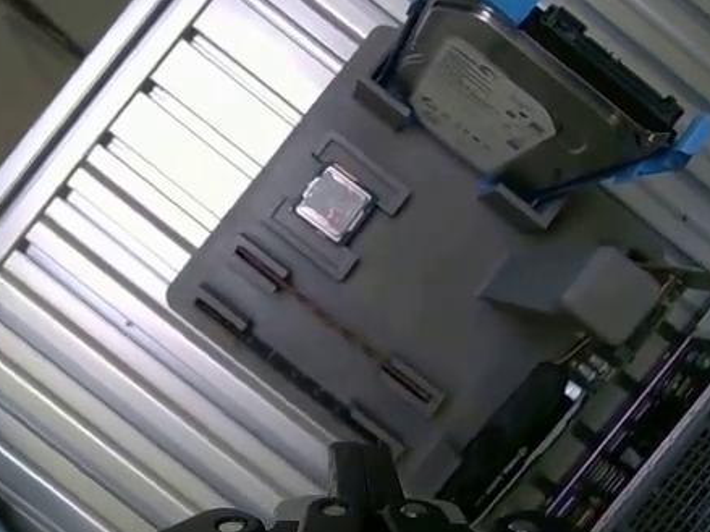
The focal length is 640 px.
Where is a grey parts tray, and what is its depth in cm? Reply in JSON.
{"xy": [338, 287], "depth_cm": 36.8}
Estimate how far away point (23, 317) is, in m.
0.38
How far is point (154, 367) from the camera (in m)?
0.38
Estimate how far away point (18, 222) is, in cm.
37.3
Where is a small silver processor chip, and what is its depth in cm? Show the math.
Location: (335, 202)
Edges: (308, 183), (359, 224)
Apparent span = sqrt((359 - 308)^2 + (224 - 183)^2) = 65 px
Real span: about 3.6 cm
Depth = focal length * real span / apparent span = 640 * 3.6 / 65 = 35.4 cm
